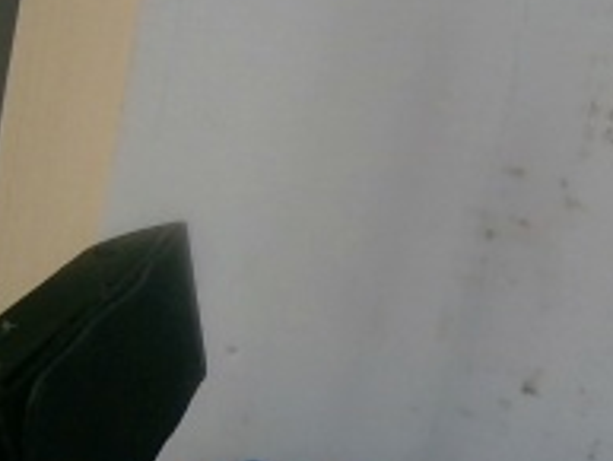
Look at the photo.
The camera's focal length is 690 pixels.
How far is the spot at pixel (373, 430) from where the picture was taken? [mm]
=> 346 millimeters
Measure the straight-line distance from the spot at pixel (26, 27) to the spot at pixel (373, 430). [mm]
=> 307 millimeters
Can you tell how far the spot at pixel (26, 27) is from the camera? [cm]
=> 44.0 centimeters
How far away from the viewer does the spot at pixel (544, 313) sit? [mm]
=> 309 millimeters
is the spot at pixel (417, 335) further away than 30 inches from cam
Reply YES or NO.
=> NO
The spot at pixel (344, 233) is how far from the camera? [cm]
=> 34.6 centimeters
